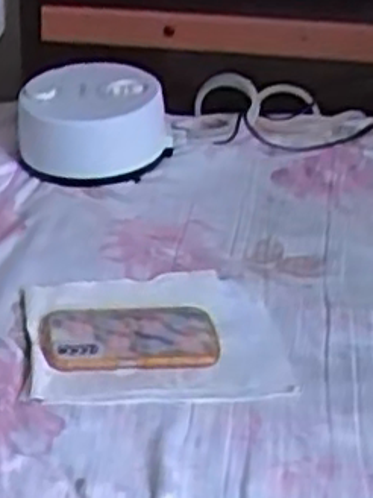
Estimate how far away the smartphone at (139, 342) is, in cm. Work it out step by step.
Edges: (38, 341), (218, 337)
Real size across the view ≈ 17.9 cm
Apparent size = √((218 - 38)² + (341 - 337)²) = 180 px
Focal length ≈ 870 px
Distance = focal length × real size / apparent size = 870 × 17.9 / 180 = 86.5 cm
